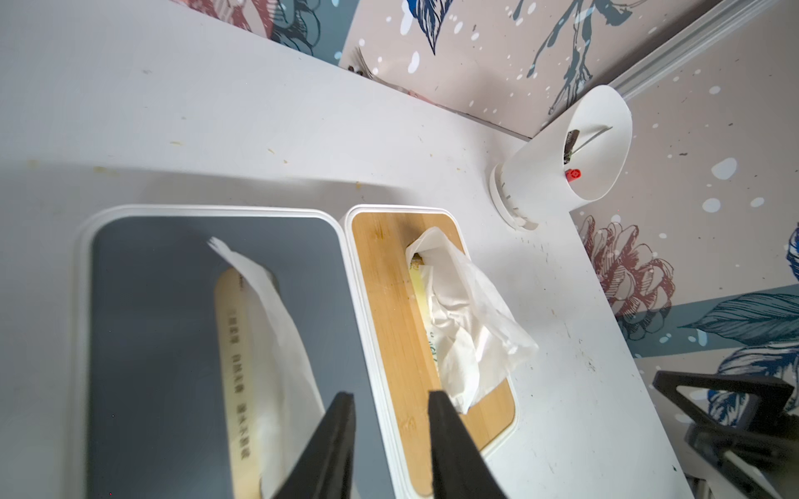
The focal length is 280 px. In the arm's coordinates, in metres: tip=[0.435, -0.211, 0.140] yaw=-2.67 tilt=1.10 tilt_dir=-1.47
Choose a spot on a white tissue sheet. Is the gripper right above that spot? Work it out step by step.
White tissue sheet: pixel (481, 344)
Spot straight below the gripper: (321, 406)
Offset right in the picture ≈ 0.099 m
Offset up in the picture ≈ 0.035 m
Picture right, in the arm's axes = (cos(yaw), sin(yaw)) = (cos(-2.67), sin(-2.67)) = (-0.891, -0.454)
Picture up, in the arm's axes = (-sin(yaw), cos(yaw)) = (0.454, -0.891)
Move = offset right × picture right + offset up × picture up = 0.099 × (-0.891, -0.454) + 0.035 × (0.454, -0.891) = (-0.072, -0.076) m
New position = tip + move = (0.435, -0.211) + (-0.072, -0.076) = (0.363, -0.287) m
Distance to move = √((-0.072)² + (-0.076)²) = 0.105 m
Lined up (within 0.02 m)? 0.105 ≥ 0.02, so no
